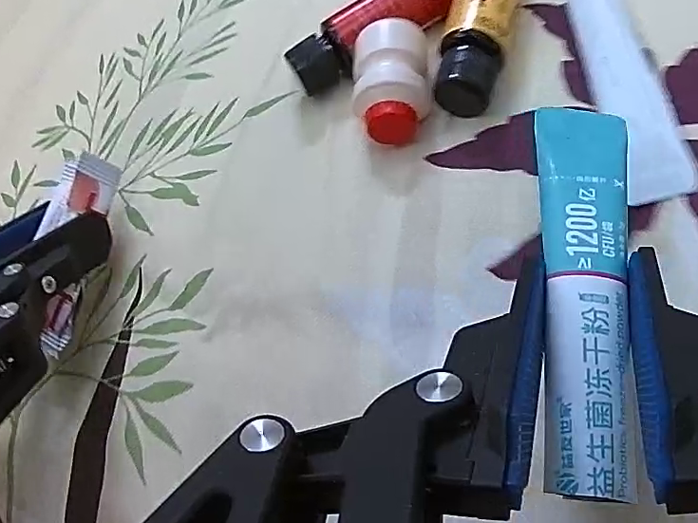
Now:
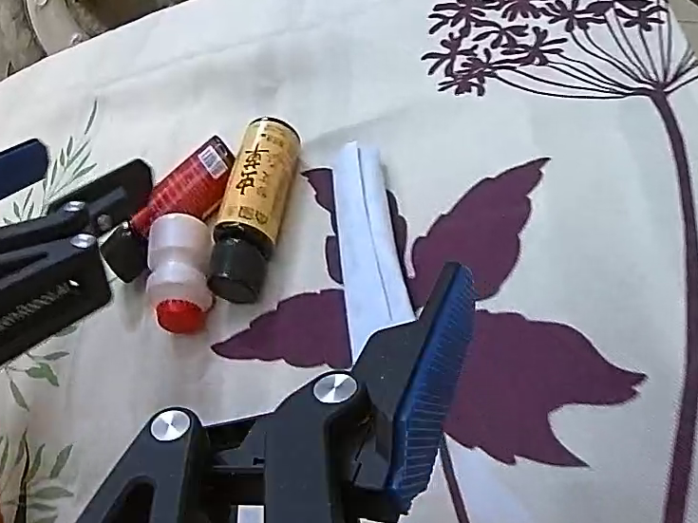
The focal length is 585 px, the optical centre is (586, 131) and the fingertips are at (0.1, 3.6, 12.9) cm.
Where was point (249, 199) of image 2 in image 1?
[488, 11]
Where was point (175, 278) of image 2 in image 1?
[395, 78]
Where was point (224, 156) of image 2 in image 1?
out of view
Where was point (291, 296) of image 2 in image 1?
[525, 111]
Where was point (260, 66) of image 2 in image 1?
out of view
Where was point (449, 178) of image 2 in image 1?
[687, 23]
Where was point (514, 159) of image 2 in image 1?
out of view
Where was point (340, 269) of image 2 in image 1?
[588, 87]
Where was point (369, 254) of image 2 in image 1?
[630, 72]
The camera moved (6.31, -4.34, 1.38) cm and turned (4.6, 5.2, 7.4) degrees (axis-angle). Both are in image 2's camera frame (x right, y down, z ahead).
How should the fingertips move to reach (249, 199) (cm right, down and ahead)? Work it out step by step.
Match in image 1: (488, 11)
Lens distortion: too large to triangulate
Estimated depth ≈ 17.8 cm
Right of the camera ≈ -11.7 cm
Down from the camera ≈ 2.4 cm
From the fingertips = (right, down, depth) - fingertips = (-11.7, 2.4, 17.8) - (0.1, 3.6, 12.9) = (-11.8, -1.2, 4.9) cm
Between the fingers? no
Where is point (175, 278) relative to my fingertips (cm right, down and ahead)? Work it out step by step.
Match in image 1: (395, 78)
Lens distortion: too large to triangulate
Estimated depth ≈ 15.6 cm
Right of the camera ≈ -13.8 cm
Down from the camera ≈ 5.0 cm
From the fingertips = (right, down, depth) - fingertips = (-13.8, 5.0, 15.6) - (0.1, 3.6, 12.9) = (-13.9, 1.4, 2.7) cm
Between the fingers? no
